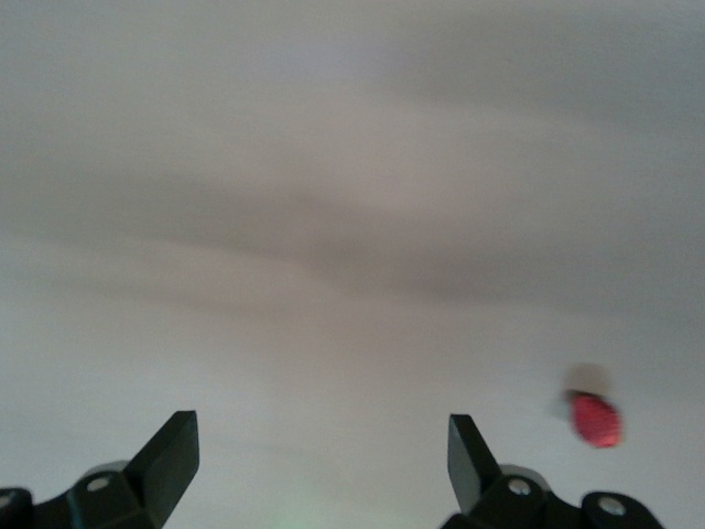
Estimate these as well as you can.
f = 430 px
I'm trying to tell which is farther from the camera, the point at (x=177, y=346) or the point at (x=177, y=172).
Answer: point at (x=177, y=346)
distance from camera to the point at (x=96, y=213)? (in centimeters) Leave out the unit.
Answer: 25.3
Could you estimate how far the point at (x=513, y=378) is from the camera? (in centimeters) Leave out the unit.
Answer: 30.1
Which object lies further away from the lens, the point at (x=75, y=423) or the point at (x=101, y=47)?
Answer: point at (x=75, y=423)
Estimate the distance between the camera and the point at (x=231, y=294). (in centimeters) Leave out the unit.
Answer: 28.1
